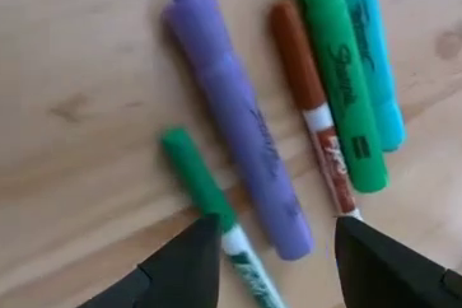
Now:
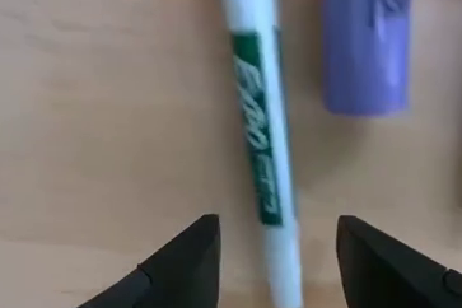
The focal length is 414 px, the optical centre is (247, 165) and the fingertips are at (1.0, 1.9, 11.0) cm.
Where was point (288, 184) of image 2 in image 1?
[279, 301]
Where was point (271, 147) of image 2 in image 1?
[267, 290]
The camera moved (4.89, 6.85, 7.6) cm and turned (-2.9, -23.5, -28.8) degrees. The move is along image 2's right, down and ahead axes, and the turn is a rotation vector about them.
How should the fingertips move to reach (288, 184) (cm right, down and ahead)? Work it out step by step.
Match in image 1: (279, 301)
Lens distortion: small
With the camera's turn undone = (279, 301) rotated by (2.9, 23.5, 28.8) degrees = (382, 332)
Parallax in y = 332 - 184 = 148 px
Pixels from centre = 332 - 165 = 167 px
Depth = (focal length * move down - pixels from centre * move ahead) / parallax = (414 * 6.85 - 167 * 7.6) / 148 = (2835.9 - 1269.2) / 148 = 1566.7 / 148 = 10.6 cm
Right of the camera = (x - centre x) * depth / focal length = (288 - 247) * 10.6 / 414 = 1.0 cm
Down from the camera = (y - centre y) * depth / focal length = (184 - 165) * 10.6 / 414 = 0.5 cm
From the fingertips = (right, down, depth) - fingertips = (1.0, 0.5, 10.6) - (1.0, 1.9, 11.0) = (0.0, -1.4, -0.4) cm
Is that point where the fingertips would close? maybe
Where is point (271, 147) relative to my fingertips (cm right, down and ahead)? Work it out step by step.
Match in image 1: (267, 290)
Lens distortion: small
With the camera's turn undone = (267, 290) rotated by (2.9, 23.5, 28.8) degrees = (376, 314)
Parallax in y = 314 - 147 = 167 px
Pixels from centre = 314 - 165 = 149 px
Depth = (focal length * move down - pixels from centre * move ahead) / parallax = (414 * 6.85 - 149 * 7.6) / 167 = (2835.9 - 1132.4) / 167 = 1703.5 / 167 = 10.2 cm
Right of the camera = (x - centre x) * depth / focal length = (271 - 247) * 10.2 / 414 = 0.6 cm
Down from the camera = (y - centre y) * depth / focal length = (147 - 165) * 10.2 / 414 = -0.4 cm
From the fingertips = (right, down, depth) - fingertips = (0.6, -0.4, 10.2) - (1.0, 1.9, 11.0) = (-0.4, -2.3, -0.8) cm
Is that point where the fingertips would close? no
